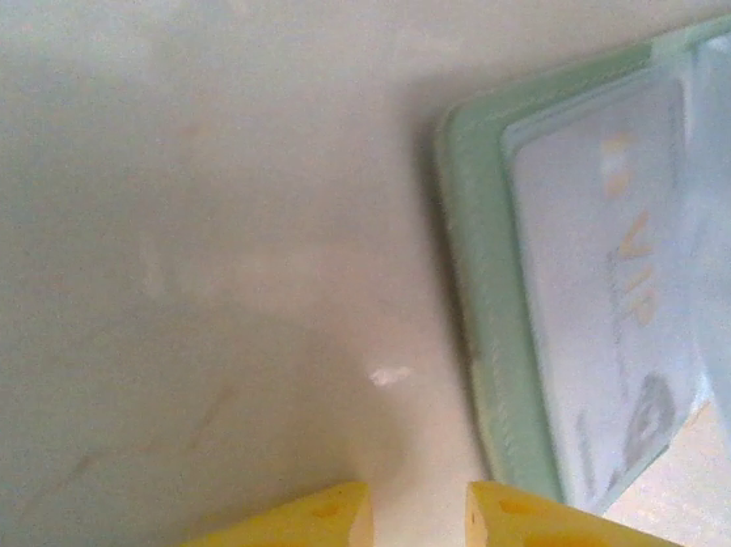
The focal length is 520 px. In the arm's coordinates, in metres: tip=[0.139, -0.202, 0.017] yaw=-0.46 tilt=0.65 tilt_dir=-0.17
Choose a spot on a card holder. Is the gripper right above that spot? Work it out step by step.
Card holder: pixel (474, 329)
Where the gripper would land: (402, 490)
Offset right in the image ~ 0.014 m
Offset up in the image ~ 0.030 m
Image right, in the arm's axes = (cos(yaw), sin(yaw)) = (cos(-0.46), sin(-0.46)) = (0.896, -0.444)
Image up, in the arm's axes = (-sin(yaw), cos(yaw)) = (0.444, 0.896)
Move = offset right * image right + offset up * image up = 0.014 * (0.896, -0.444) + 0.030 * (0.444, 0.896) = (0.026, 0.021) m
Target = tip + move = (0.139, -0.202) + (0.026, 0.021) = (0.165, -0.181) m
Length of the move = sqrt(0.026**2 + 0.021**2) = 0.033 m
Lined up (within 0.02 m)? 0.033 >= 0.02, so no
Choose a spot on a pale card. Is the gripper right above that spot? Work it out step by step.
Pale card: pixel (600, 289)
Where the gripper would land: (402, 490)
Offset right in the image ~ 0.050 m
Offset up in the image ~ 0.032 m
Image right, in the arm's axes = (cos(yaw), sin(yaw)) = (cos(-0.46), sin(-0.46)) = (0.896, -0.444)
Image up, in the arm's axes = (-sin(yaw), cos(yaw)) = (0.444, 0.896)
Move = offset right * image right + offset up * image up = 0.050 * (0.896, -0.444) + 0.032 * (0.444, 0.896) = (0.059, 0.006) m
Target = tip + move = (0.139, -0.202) + (0.059, 0.006) = (0.198, -0.196) m
Length of the move = sqrt(0.059**2 + 0.006**2) = 0.059 m
Lined up (within 0.02 m)? 0.059 >= 0.02, so no
